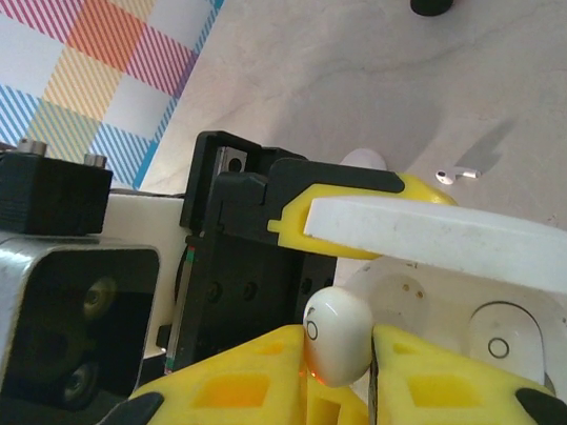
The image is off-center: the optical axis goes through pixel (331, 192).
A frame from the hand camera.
1. Give the position of the white earbud in the camera frame (x right, y down, z forward), in centimeters.
[0.1, 2.9, 8.3]
2. Taking the camera as the origin, where is the open lid? Express it as x, y, z in centimeters along x right, y down, z forward.
[2.0, 0.8, 6.3]
